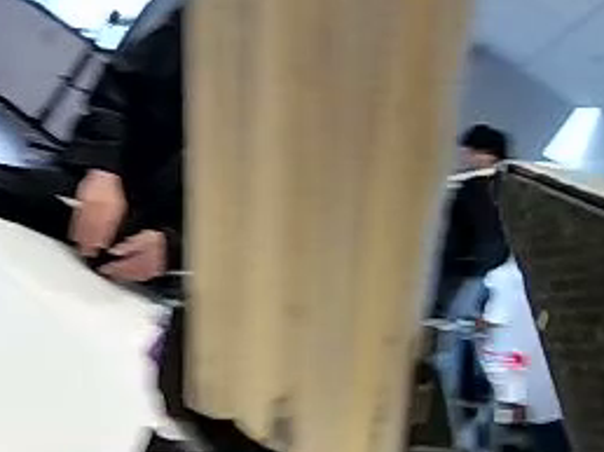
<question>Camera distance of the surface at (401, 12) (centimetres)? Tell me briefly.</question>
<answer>The surface at (401, 12) is at a depth of 11.2 cm.</answer>
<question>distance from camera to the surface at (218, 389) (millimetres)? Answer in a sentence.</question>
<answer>The distance between the lens and the surface at (218, 389) is 162 mm.</answer>
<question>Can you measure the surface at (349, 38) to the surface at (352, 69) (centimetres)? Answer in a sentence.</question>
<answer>The direct distance between the surface at (349, 38) and the surface at (352, 69) works out to 0.6 cm.</answer>
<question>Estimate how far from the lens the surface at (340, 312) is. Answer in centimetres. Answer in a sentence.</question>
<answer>Along the camera's viewing axis, the surface at (340, 312) is 14.5 cm out.</answer>
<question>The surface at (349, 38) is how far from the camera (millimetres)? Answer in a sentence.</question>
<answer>Relative to the camera, the surface at (349, 38) sits at a depth of 115 mm.</answer>
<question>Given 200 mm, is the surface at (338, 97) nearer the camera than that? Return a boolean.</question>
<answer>True</answer>
